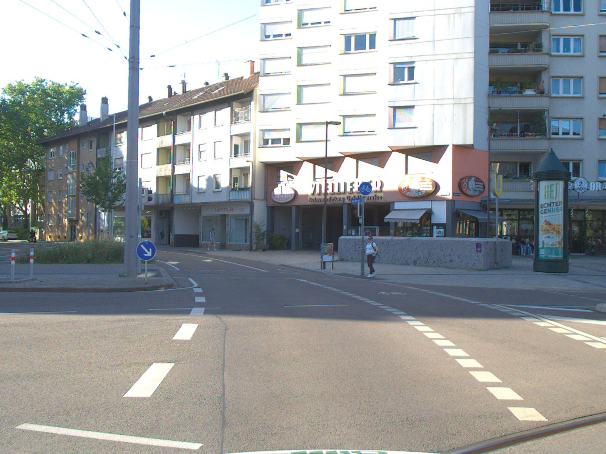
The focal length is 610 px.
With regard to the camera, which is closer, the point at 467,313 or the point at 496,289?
the point at 467,313

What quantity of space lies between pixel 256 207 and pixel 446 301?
116 feet

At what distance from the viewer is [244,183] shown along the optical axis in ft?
177

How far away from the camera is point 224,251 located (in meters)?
54.7

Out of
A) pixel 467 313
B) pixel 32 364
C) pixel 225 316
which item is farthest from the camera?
pixel 467 313

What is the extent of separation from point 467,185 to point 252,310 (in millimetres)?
28710

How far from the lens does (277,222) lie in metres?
52.8

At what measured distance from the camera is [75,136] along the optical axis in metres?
79.6

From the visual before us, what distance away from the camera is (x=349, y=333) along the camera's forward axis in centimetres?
1000

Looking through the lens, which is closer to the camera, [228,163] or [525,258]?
[525,258]

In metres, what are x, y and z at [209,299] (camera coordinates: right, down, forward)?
(-2.55, 1.88, 16.67)

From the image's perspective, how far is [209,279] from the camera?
2548cm

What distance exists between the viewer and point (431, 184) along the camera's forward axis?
39.6m

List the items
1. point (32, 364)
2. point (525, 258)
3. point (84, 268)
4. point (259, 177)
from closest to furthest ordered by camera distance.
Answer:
point (32, 364), point (84, 268), point (525, 258), point (259, 177)

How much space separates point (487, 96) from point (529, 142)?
4.16 m

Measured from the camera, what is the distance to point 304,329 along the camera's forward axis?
34.1ft

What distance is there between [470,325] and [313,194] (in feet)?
120

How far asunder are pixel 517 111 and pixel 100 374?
3981 cm

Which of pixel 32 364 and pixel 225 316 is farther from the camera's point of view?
pixel 225 316

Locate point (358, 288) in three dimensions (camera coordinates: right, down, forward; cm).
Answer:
(194, 207, 2147)

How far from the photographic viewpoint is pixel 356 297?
58.4ft

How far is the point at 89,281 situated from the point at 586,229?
34.2m

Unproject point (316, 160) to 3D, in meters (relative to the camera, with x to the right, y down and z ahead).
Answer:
(0.97, -4.75, 45.97)
